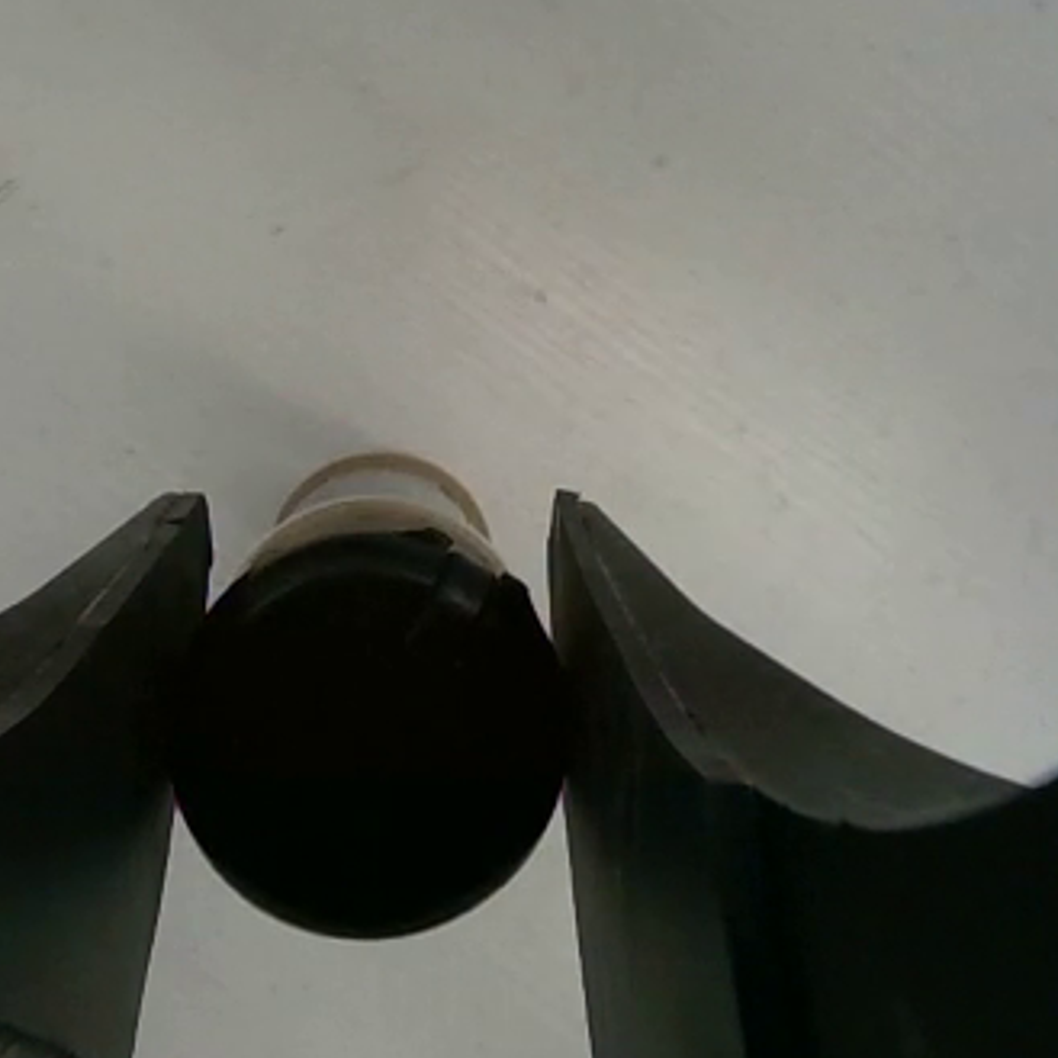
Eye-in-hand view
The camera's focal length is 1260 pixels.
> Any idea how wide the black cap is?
Around 3.7 cm.
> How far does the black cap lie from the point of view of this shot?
Around 11.8 cm.
